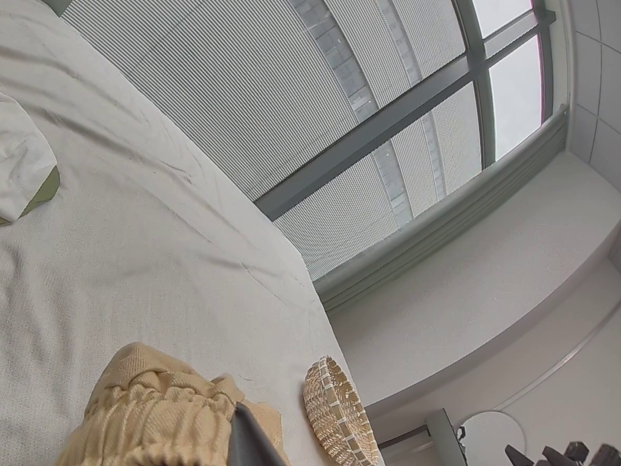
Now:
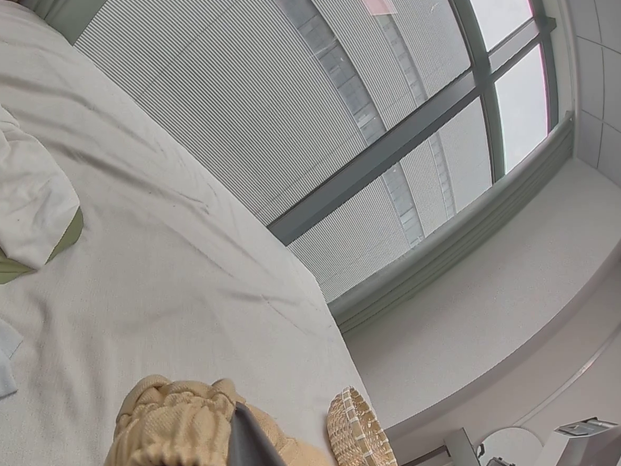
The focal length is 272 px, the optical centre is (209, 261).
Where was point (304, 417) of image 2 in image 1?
[280, 384]
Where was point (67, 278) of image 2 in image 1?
[41, 231]
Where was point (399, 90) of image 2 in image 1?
[396, 74]
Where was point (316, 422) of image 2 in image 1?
[292, 389]
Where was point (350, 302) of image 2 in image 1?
[335, 281]
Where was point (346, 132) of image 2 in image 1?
[335, 110]
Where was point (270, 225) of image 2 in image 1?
[256, 200]
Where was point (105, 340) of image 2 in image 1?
[75, 290]
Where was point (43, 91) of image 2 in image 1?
[26, 58]
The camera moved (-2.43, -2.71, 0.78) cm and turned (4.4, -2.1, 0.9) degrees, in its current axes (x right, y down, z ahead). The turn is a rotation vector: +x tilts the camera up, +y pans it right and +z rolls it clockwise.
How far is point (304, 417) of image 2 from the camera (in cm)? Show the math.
Same point in image 1: (280, 384)
Lens distortion: too large to triangulate
Depth ≈ 46.9 cm
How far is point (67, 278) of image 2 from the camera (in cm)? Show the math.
Same point in image 1: (41, 231)
Lens distortion: too large to triangulate
Depth ≈ 27.3 cm
